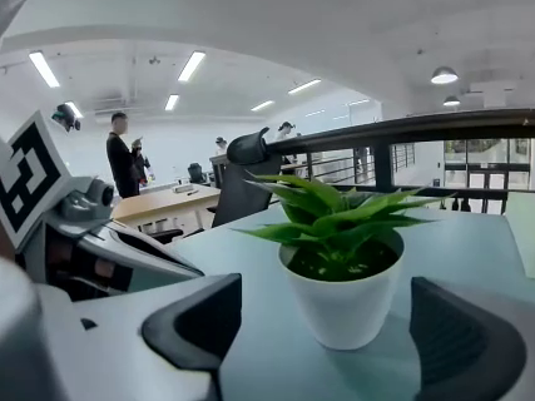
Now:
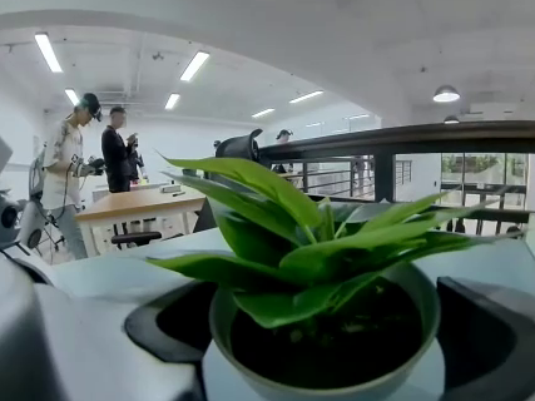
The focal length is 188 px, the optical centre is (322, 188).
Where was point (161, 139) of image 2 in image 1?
[163, 140]
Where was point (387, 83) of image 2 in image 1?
[385, 67]
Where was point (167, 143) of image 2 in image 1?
[170, 143]
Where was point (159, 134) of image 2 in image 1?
[161, 135]
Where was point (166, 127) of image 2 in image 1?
[167, 128]
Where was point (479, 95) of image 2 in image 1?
[478, 74]
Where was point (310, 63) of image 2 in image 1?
[306, 54]
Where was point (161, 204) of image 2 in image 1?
[175, 205]
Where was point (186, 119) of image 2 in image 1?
[186, 119]
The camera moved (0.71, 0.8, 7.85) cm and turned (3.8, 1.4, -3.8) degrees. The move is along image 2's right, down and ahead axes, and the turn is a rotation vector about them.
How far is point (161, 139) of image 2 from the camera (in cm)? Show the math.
Same point in image 1: (163, 140)
Lens distortion: too large to triangulate
Estimated depth ≈ 507.0 cm
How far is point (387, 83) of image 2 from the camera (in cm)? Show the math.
Same point in image 1: (385, 67)
Lens distortion: too large to triangulate
Estimated depth ≈ 447.5 cm
